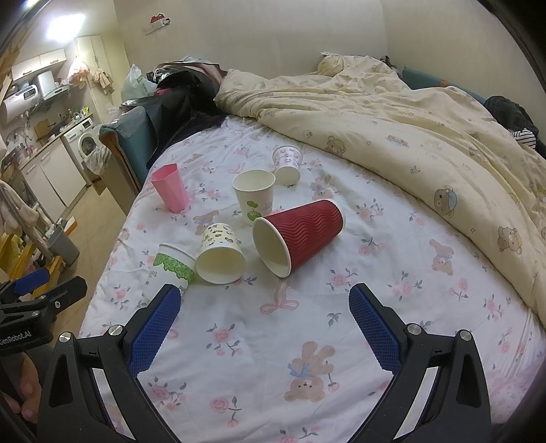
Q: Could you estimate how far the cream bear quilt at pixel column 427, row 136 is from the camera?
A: 400 millimetres
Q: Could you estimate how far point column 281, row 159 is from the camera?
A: 430 millimetres
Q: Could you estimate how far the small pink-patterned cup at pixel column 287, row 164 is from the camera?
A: 416 millimetres
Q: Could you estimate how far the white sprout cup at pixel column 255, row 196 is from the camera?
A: 320 millimetres
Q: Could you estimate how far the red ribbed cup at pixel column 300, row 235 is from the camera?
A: 262 millimetres
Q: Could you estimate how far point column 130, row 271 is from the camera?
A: 321 millimetres
